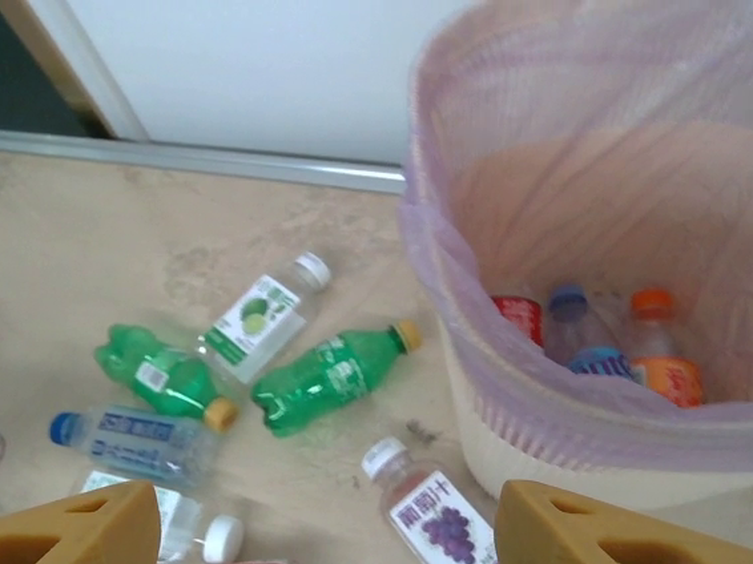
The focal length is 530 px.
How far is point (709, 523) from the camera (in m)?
0.396
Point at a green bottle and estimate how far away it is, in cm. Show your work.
Location: (349, 365)
Endpoints: (264, 412), (418, 327)
Apparent span = sqrt((418 - 264)^2 + (412 - 327)^2) = 176 px
Physical span ≈ 15.8 cm
Depth = focal length * physical span / apparent span = 530 * 15.8 / 176 = 47.6 cm
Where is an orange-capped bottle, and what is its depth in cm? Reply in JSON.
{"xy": [660, 369], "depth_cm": 39.4}
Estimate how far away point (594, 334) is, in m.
0.452
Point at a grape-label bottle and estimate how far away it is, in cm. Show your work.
Location: (435, 519)
Endpoints: (418, 556), (475, 509)
Apparent span = sqrt((475 - 418)^2 + (556 - 509)^2) = 74 px
Physical span ≈ 5.6 cm
Depth = focal length * physical span / apparent span = 530 * 5.6 / 74 = 40.1 cm
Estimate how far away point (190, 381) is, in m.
0.485
